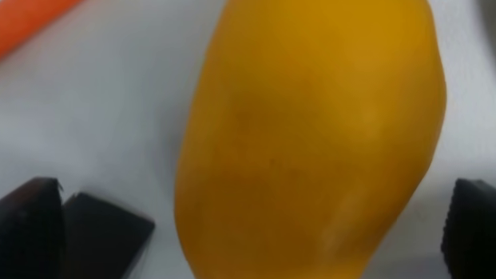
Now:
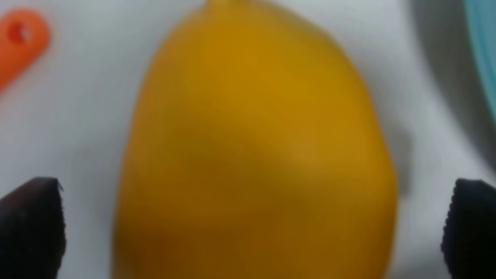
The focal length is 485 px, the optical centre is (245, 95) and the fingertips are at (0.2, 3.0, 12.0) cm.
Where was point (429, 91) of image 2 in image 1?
[478, 37]
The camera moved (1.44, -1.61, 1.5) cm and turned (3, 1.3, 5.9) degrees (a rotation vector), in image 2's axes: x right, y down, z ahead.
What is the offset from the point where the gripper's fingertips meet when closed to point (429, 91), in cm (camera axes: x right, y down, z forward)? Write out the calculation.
Match in image 1: (478, 37)
Lens distortion: small
With the camera's turn undone = (478, 37) rotated by (-3, -1.3, -5.9) degrees = (458, 40)
Disparity in y = 40 - 91 = -51 px
Pixels from centre = 40 - 95 = -55 px
Depth = (focal length * move down - pixels from centre * move ahead) / disparity = (485 * (-1.61) - (-55) * 1.5) / (-51) = (-780.85 - (-82.5)) / (-51) = -698.35 / (-51) = 13.7 cm
Right of the camera = (x - centre x) * depth / focal length = (429 - 245) * 13.7 / 485 = 5.2 cm
Down from the camera = (y - centre y) * depth / focal length = (91 - 95) * 13.7 / 485 = -0.1 cm
Offset = (right, down, depth) - fingertips = (5.2, -0.1, 13.7) - (0.2, 3.0, 12.0) = (5.0, -3.1, 1.7) cm
Would the fingertips close on that exact spot? no
